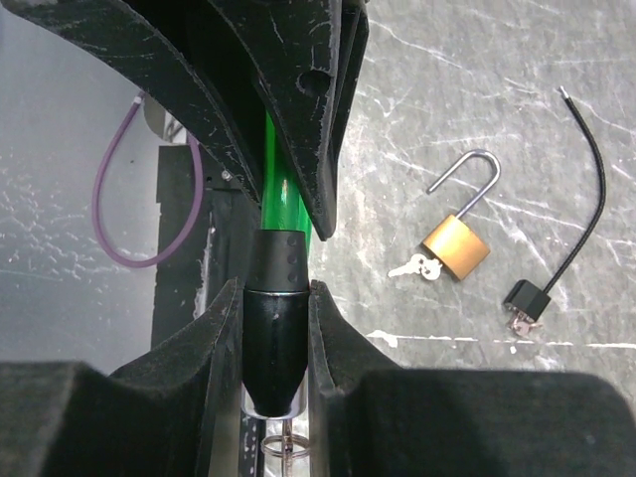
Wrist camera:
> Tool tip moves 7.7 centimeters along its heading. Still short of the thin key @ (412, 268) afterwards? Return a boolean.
true
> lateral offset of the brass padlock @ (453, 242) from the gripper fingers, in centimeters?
Close to 16.9 centimeters right.
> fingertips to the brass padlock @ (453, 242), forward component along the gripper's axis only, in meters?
Approximately 0.202 meters.
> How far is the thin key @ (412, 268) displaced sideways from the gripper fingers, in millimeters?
Estimate: 130 millimeters right.
